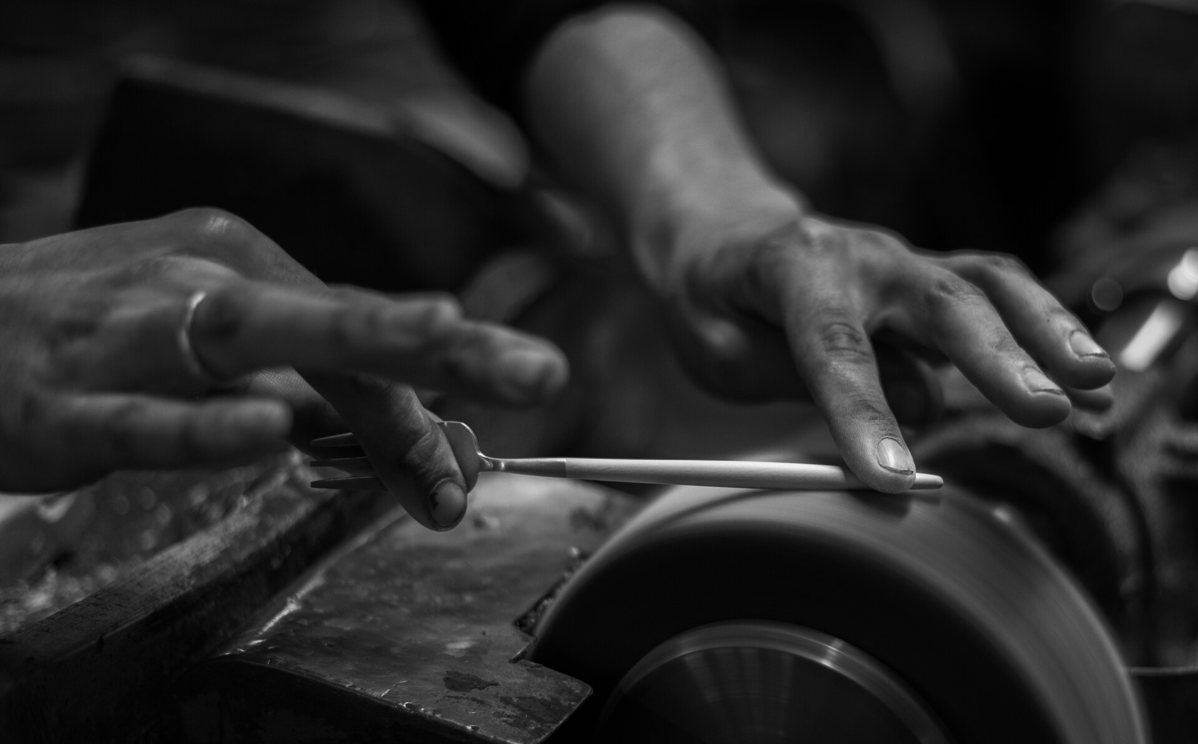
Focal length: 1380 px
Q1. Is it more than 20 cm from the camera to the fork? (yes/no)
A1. yes

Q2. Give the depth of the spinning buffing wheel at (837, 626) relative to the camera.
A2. about 43.5 cm

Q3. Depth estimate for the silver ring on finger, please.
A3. about 36.1 cm

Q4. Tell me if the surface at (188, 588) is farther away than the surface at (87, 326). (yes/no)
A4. yes

